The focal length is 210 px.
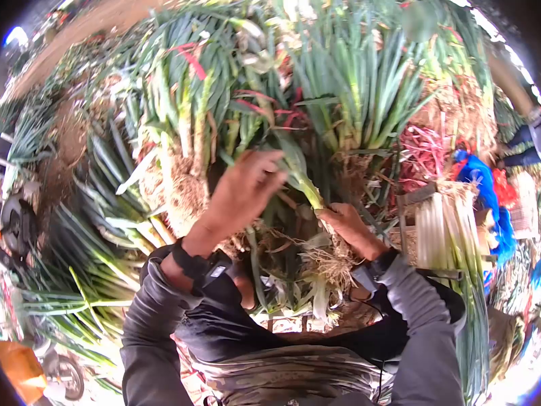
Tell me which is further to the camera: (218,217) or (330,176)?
(330,176)

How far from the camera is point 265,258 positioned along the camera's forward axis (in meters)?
0.702

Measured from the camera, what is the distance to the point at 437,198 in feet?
1.602

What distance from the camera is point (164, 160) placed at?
580 mm

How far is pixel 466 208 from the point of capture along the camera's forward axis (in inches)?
19.56

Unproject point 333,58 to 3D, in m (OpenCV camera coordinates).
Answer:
(0.245, -0.574, 0.653)

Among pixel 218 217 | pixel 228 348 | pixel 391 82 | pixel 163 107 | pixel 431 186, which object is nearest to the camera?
pixel 218 217

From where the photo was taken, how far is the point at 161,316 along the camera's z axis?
0.791 ft

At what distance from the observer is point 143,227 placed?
68.2 cm

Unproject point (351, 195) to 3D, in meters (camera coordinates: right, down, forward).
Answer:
(0.295, -0.027, 0.720)

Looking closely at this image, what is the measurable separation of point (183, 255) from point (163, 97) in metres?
0.542

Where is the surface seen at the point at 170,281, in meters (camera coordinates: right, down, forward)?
(-0.142, 0.110, 0.255)

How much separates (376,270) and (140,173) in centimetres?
78.3

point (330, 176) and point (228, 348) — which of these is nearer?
point (228, 348)

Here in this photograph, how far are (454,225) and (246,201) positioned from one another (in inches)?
26.96

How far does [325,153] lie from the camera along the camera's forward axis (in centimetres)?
74.2

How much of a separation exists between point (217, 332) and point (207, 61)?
78.4 centimetres

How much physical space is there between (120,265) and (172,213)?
0.360m

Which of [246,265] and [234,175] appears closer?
[234,175]

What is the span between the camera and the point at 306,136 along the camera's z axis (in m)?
0.797

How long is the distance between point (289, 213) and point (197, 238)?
0.502 metres

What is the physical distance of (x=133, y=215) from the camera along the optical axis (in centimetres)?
69.6

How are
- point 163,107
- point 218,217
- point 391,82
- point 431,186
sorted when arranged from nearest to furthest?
point 218,217 < point 431,186 < point 163,107 < point 391,82
